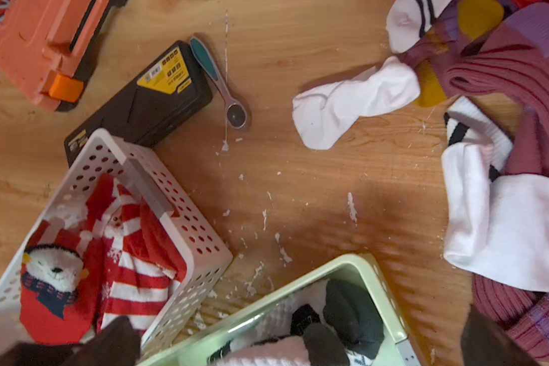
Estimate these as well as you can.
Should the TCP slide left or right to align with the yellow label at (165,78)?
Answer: left
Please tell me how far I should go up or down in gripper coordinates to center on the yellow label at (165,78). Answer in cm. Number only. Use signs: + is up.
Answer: -4.2
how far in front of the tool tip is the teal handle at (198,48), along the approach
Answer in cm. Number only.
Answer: 38.8
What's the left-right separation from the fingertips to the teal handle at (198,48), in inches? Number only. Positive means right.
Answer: -5.5
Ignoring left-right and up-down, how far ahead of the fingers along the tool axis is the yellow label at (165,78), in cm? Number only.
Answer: 36.9
